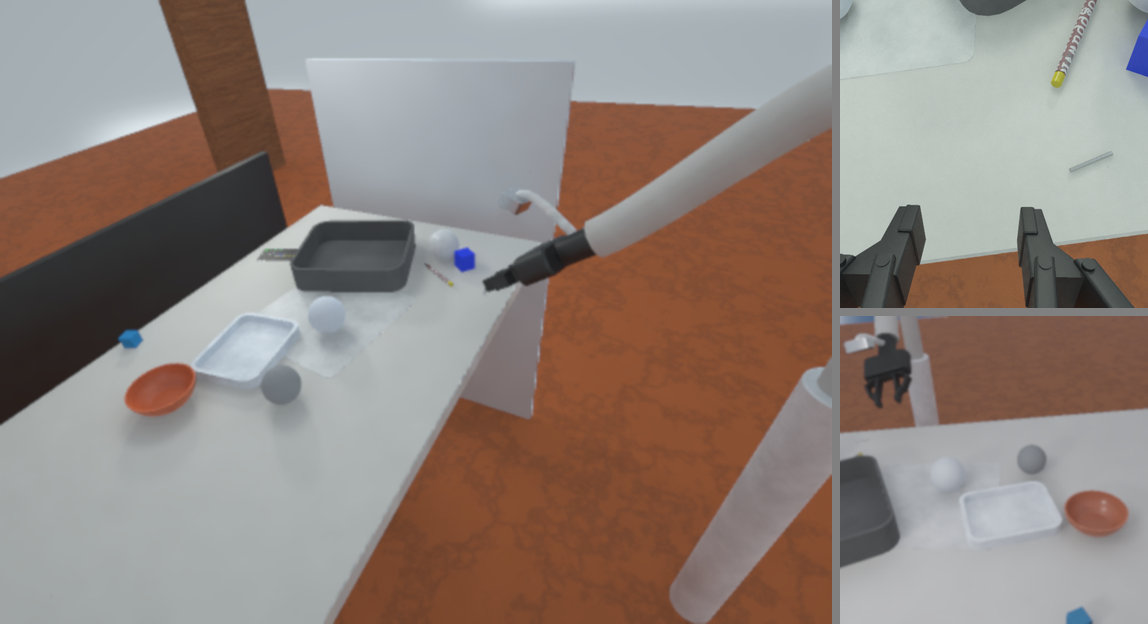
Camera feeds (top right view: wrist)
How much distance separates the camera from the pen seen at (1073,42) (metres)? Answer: 0.22 metres
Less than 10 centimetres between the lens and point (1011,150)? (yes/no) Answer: no
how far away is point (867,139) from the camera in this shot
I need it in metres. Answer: 0.24 metres
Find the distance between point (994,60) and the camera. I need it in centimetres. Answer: 24 centimetres
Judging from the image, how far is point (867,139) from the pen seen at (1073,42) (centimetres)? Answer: 19 centimetres
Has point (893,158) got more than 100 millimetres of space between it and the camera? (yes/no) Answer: yes
